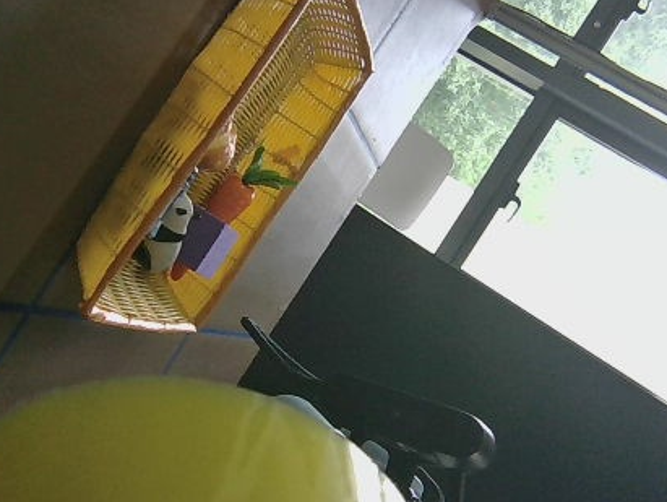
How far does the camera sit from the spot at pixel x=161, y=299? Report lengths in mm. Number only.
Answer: 858
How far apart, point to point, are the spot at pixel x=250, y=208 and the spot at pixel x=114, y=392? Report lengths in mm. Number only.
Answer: 787
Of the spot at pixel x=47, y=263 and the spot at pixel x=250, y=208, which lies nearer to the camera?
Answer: spot at pixel x=47, y=263
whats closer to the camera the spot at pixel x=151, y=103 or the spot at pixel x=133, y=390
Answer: spot at pixel x=133, y=390
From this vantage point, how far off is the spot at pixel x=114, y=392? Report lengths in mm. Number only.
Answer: 140
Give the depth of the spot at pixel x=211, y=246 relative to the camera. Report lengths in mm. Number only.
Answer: 809
